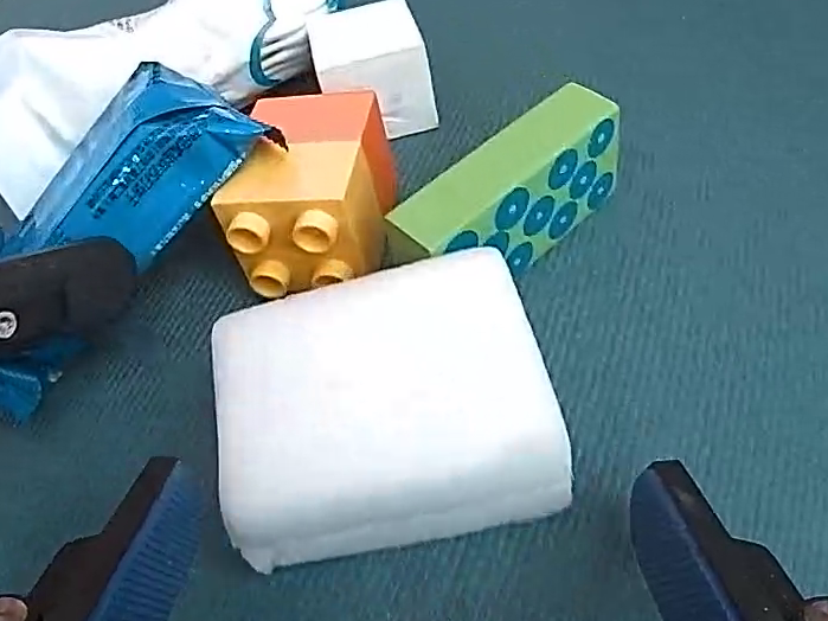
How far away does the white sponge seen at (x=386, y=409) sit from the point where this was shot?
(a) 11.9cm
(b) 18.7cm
(a) 11.9cm
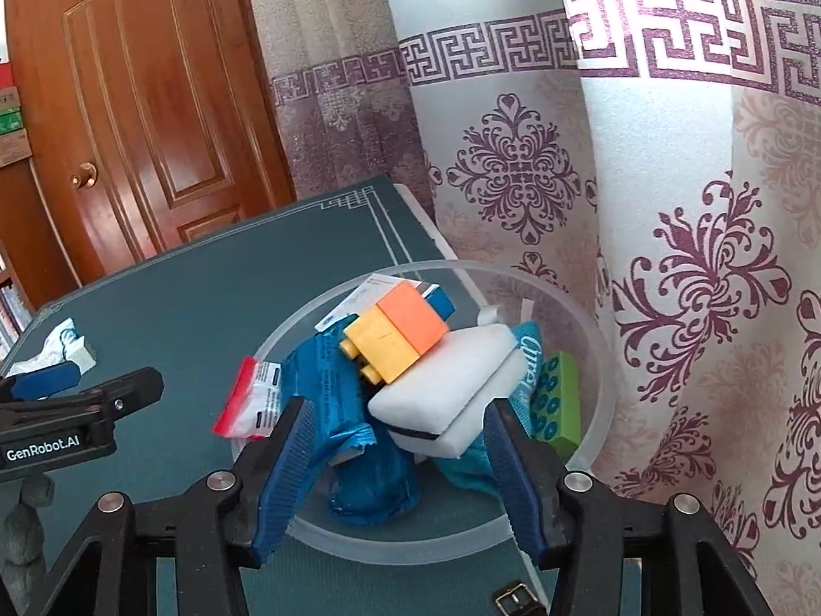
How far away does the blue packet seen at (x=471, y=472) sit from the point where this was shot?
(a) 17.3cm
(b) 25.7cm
(a) 17.3cm
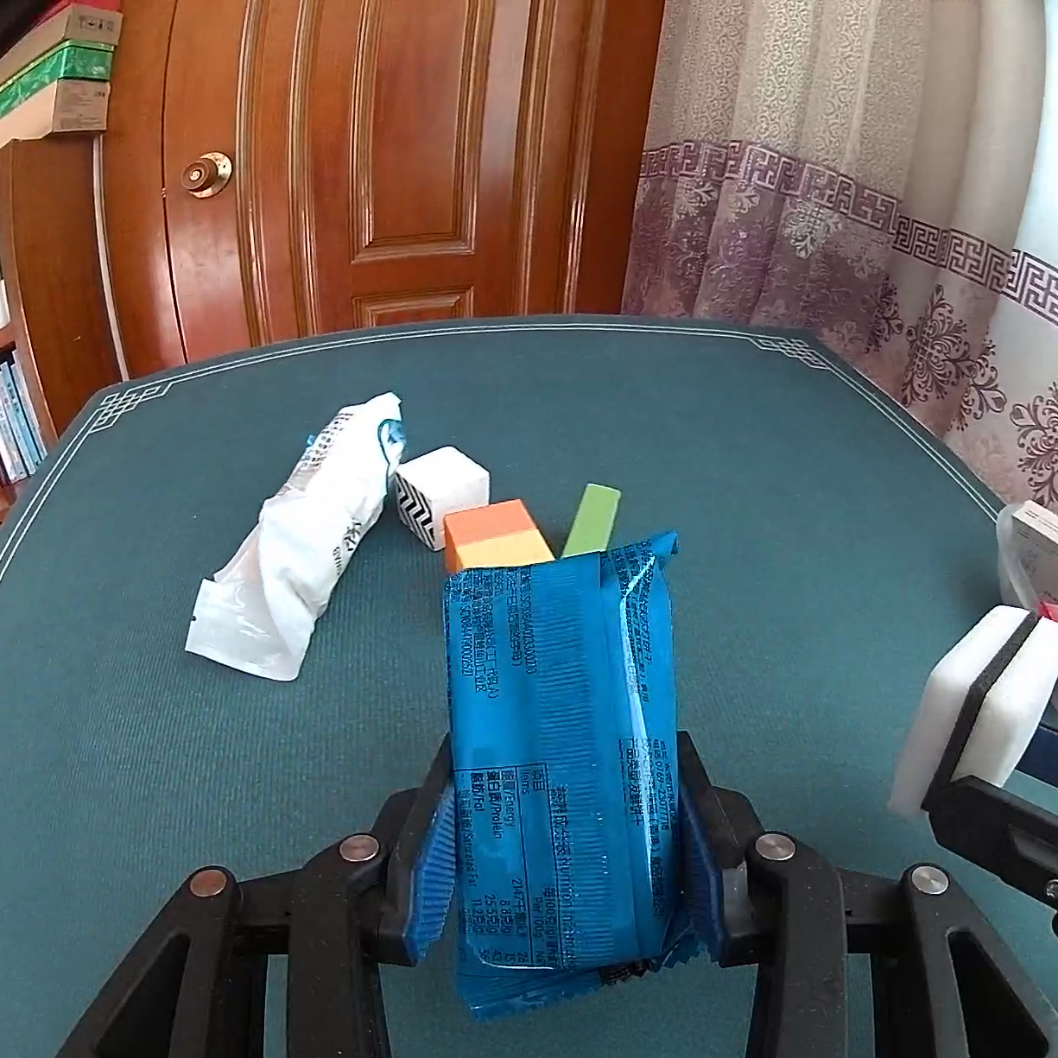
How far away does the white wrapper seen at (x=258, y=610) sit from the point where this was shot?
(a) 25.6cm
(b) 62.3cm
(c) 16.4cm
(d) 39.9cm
(c) 16.4cm
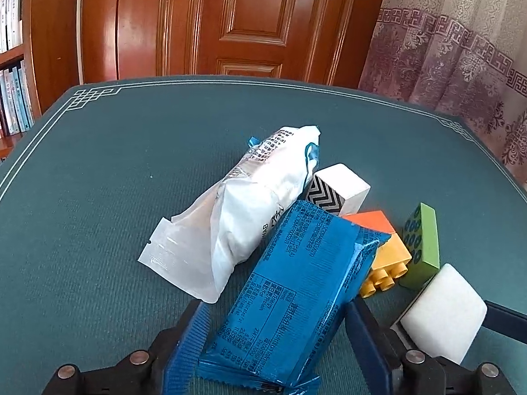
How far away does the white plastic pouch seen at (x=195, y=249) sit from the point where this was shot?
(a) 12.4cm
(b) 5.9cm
(a) 12.4cm
